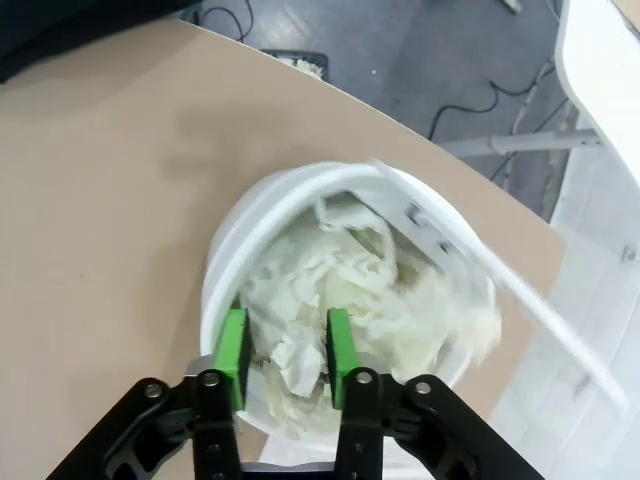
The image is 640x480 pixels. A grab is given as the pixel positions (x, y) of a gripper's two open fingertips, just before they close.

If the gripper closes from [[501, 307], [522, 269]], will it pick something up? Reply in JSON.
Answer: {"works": true}

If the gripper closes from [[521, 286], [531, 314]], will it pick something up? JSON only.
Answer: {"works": false, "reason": "finger_hits_object"}

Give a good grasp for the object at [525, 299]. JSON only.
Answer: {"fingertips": [[518, 318], [536, 285]]}

